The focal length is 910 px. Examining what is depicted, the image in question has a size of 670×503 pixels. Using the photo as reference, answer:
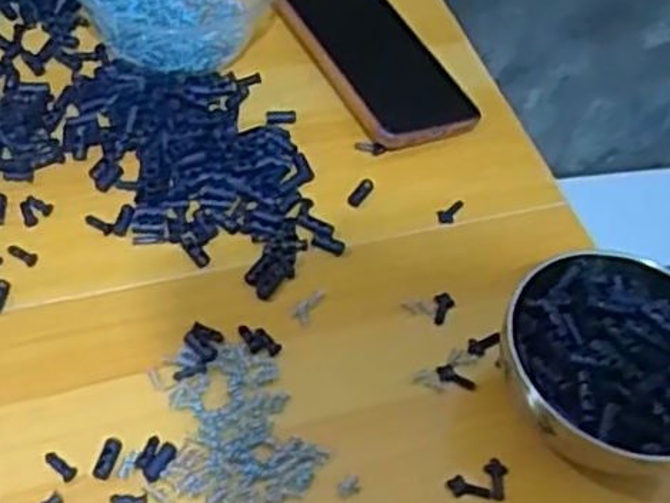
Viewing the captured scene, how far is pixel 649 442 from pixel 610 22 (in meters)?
0.58

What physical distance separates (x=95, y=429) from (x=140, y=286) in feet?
0.28

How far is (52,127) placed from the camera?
531 mm

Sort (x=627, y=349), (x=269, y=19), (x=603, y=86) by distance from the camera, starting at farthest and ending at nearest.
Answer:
(x=603, y=86) > (x=269, y=19) > (x=627, y=349)

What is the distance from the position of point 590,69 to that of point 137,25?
0.51m

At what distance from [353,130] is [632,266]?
0.19 metres

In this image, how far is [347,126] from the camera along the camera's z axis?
22.37 inches

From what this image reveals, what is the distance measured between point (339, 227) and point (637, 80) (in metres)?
0.57

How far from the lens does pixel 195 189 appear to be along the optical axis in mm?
513

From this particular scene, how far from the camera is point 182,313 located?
1.536ft

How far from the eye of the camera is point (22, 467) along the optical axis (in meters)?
0.40

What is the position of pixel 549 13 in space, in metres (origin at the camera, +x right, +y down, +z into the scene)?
(0.194, -0.217, 0.852)

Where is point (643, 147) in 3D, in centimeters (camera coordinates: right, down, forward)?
(34.7, -11.6, 105.6)

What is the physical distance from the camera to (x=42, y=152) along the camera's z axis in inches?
20.50

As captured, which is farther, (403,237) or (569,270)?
(403,237)

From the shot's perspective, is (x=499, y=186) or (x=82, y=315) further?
(x=499, y=186)

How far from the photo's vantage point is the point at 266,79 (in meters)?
0.59

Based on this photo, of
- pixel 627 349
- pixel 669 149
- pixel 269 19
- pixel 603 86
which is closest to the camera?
pixel 627 349

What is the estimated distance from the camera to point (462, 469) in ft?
1.42

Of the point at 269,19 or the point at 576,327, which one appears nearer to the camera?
the point at 576,327

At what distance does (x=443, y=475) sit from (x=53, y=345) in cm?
20.2

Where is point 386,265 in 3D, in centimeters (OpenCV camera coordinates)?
(2.8, 0.8, 50.6)

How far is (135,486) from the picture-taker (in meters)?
0.40
